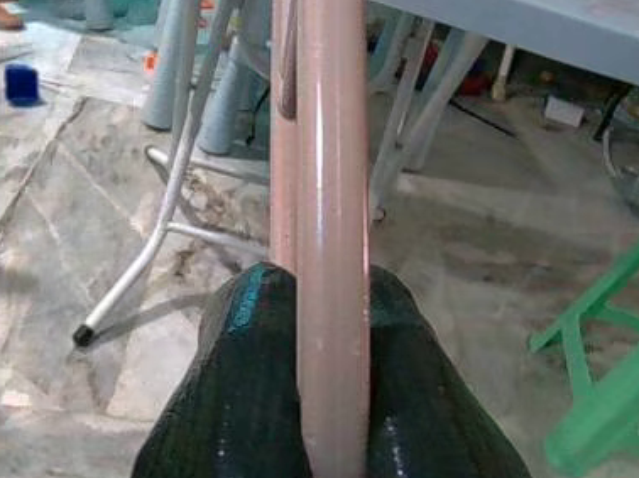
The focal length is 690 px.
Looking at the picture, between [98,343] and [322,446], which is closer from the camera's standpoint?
[322,446]

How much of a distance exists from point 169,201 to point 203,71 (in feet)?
0.726

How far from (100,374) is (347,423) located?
1.065 metres

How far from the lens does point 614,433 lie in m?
1.134

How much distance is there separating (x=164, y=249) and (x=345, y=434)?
127.7 centimetres

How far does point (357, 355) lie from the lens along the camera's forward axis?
0.063 metres

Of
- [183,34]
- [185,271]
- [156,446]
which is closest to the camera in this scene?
[156,446]

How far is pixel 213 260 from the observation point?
1.321 m

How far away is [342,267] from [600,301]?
4.422 ft

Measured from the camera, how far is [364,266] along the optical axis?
0.216 feet

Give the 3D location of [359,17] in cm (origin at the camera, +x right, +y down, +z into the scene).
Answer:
(0.4, -2.4, 7.4)

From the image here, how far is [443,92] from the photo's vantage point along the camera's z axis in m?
1.035

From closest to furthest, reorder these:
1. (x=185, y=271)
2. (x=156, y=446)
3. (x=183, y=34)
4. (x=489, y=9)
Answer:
1. (x=156, y=446)
2. (x=489, y=9)
3. (x=183, y=34)
4. (x=185, y=271)

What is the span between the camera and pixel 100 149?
1455 millimetres

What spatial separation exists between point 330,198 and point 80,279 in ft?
3.906

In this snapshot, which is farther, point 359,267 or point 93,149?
point 93,149

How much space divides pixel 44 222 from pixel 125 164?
0.830 feet

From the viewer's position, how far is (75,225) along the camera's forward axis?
4.159ft

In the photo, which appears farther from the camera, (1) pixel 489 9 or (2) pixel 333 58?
(1) pixel 489 9

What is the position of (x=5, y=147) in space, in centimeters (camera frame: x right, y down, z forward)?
(-65.0, -19.0, 136.5)

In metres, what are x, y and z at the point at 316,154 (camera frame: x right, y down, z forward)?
(0.000, -0.008, 0.068)

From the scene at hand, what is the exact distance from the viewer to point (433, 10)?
0.675 metres

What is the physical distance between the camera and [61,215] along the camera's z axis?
1.275m
